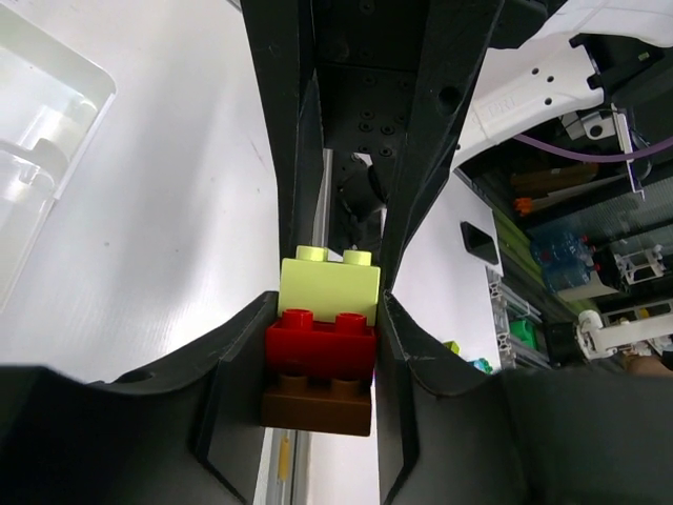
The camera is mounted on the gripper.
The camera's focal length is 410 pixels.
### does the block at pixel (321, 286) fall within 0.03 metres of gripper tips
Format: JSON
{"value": true}

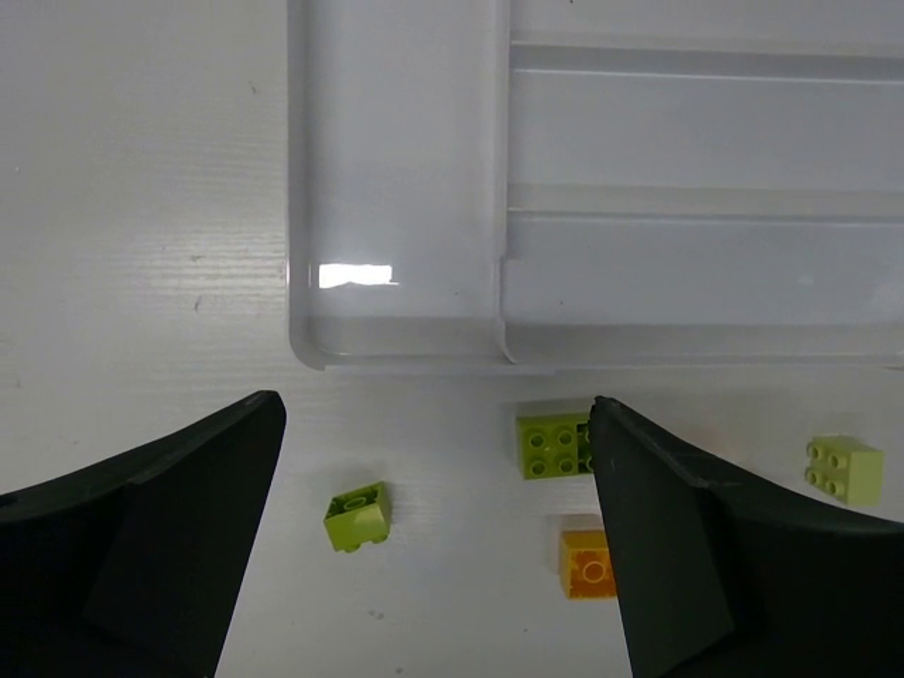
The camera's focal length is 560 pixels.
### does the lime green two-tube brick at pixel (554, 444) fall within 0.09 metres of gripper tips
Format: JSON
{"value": false}

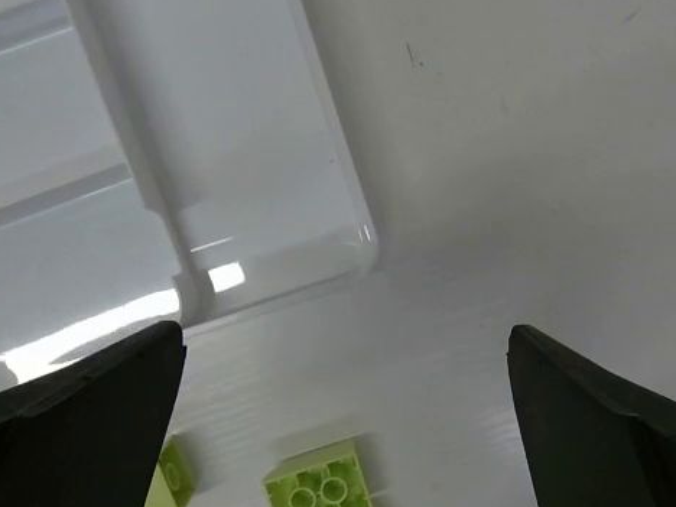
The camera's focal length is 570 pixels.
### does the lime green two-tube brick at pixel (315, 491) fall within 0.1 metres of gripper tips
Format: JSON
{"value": false}

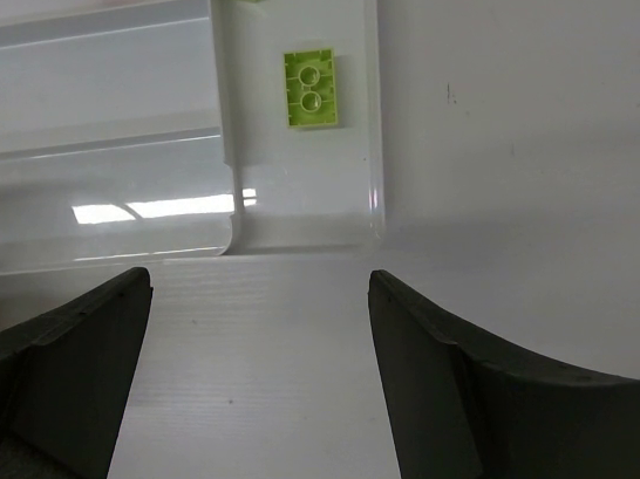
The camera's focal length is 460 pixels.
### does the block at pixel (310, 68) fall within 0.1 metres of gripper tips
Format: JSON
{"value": false}

